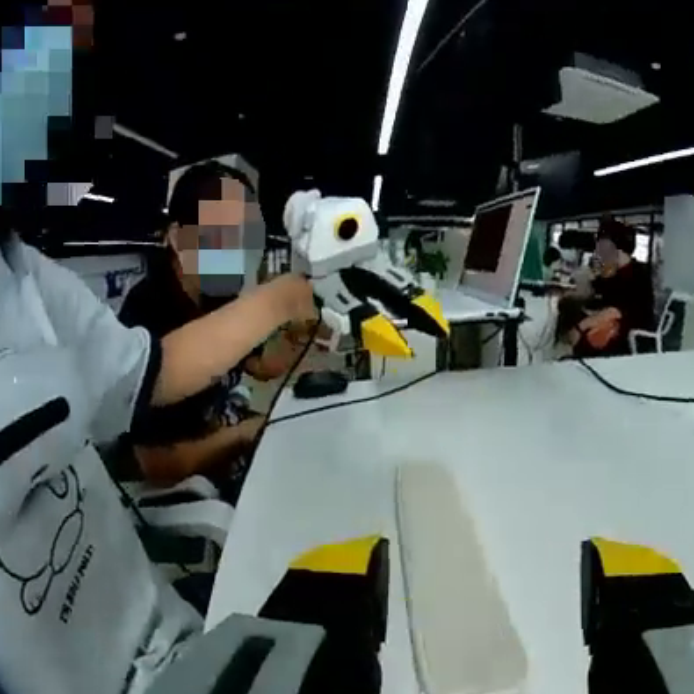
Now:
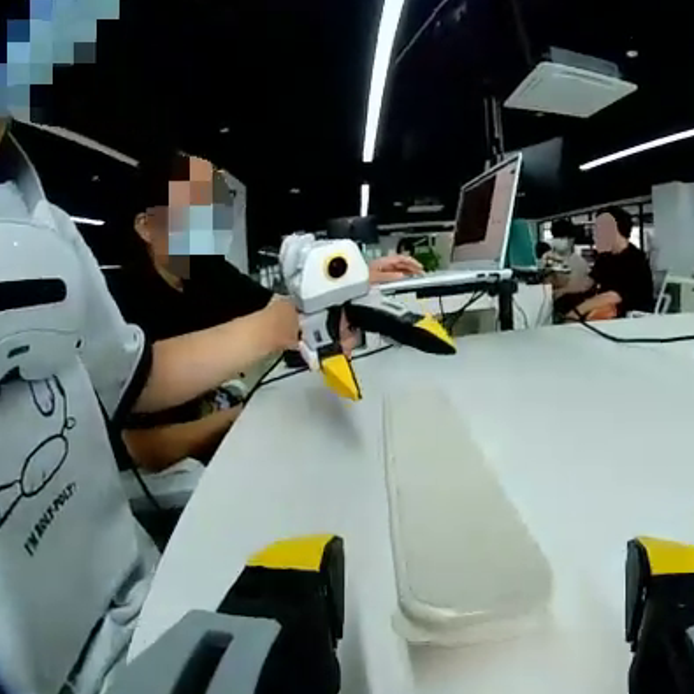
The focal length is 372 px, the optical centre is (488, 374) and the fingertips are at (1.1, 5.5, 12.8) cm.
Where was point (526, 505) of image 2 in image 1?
[509, 582]
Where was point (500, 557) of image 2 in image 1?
[486, 635]
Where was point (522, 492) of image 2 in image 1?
[506, 569]
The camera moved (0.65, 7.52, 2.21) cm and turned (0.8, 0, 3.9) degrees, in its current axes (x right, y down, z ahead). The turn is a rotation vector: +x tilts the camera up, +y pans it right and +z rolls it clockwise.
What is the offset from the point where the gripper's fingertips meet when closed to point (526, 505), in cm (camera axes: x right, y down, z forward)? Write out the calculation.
In image 1: (509, 582)
Lens distortion: too large to triangulate
Depth ≈ 20.5 cm
Right of the camera ≈ 2.2 cm
Down from the camera ≈ 7.6 cm
Offset = (right, down, depth) − fingertips = (2.2, 7.6, 20.5) − (1.1, 5.5, 12.8) = (1.1, 2.1, 7.7) cm
Is that point where the fingertips would close? no
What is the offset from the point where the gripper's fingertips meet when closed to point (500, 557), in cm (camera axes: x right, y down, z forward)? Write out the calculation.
In image 1: (486, 635)
Lens distortion: too large to triangulate
Depth ≈ 13.8 cm
Right of the camera ≈ 0.5 cm
Down from the camera ≈ 7.4 cm
Offset = (right, down, depth) − fingertips = (0.5, 7.4, 13.8) − (1.1, 5.5, 12.8) = (-0.6, 1.9, 1.0) cm
Is that point where the fingertips would close? no
